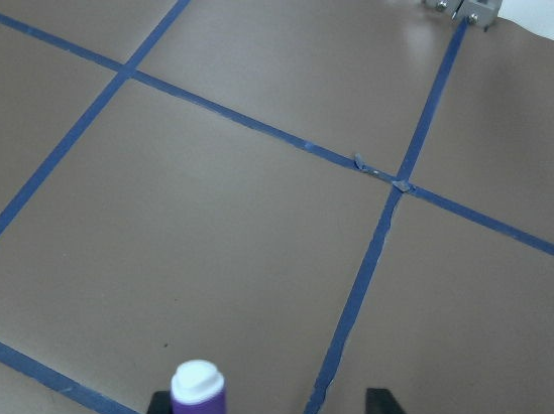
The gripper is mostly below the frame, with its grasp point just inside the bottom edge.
L/R of the purple pen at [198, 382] w.r.t. gripper:
left
Image vertical correction to aim the jaws at the purple pen:
up
